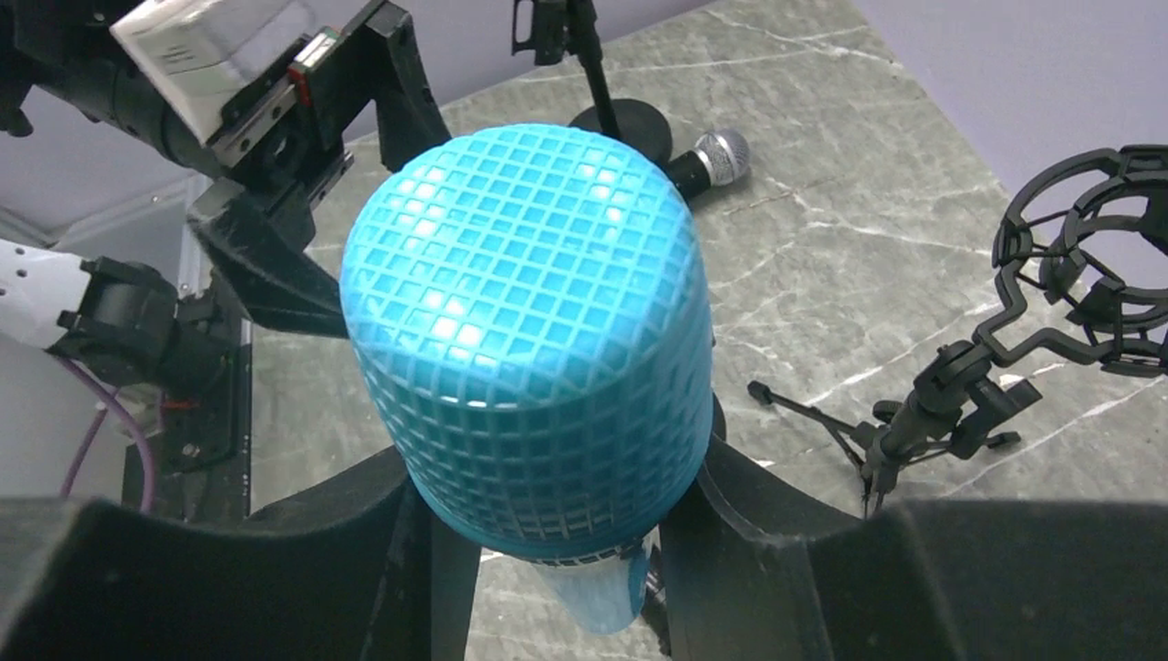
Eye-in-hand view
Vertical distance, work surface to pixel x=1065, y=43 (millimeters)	115
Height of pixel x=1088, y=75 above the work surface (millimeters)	110
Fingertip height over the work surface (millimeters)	320
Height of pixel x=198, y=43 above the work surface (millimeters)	357
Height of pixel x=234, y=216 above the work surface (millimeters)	308
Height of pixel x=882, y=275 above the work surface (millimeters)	0
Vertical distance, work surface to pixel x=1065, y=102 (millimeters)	85
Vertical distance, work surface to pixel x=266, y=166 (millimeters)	287
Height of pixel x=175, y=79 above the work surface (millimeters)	345
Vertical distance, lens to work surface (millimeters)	457
